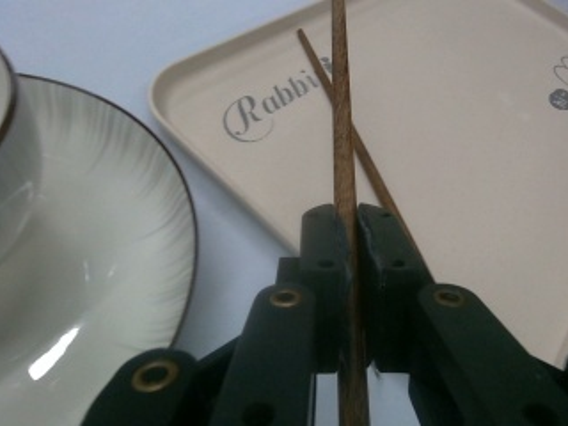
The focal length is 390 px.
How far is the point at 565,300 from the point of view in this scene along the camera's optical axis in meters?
0.197

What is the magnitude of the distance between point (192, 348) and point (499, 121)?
250 mm

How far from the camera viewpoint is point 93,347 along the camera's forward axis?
0.489 ft

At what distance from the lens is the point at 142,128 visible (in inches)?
6.90

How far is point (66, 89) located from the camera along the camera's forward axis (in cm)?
18.3

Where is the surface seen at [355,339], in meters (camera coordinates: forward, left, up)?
(0.084, -0.016, -0.028)

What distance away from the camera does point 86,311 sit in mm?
156

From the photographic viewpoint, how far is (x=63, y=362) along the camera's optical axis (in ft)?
0.479

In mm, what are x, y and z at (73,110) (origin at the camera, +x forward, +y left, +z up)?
(184, 97, 47)

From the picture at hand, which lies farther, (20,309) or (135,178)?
(135,178)

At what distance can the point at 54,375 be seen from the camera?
143 millimetres

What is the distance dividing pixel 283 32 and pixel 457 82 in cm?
13.4

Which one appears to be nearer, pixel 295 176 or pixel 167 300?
pixel 167 300

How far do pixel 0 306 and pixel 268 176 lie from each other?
5.00 inches

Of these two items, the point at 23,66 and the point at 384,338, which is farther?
the point at 23,66

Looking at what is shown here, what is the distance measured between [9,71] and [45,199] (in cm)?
6.6

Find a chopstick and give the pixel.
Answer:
(341,134)

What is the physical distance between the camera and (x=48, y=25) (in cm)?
24.9
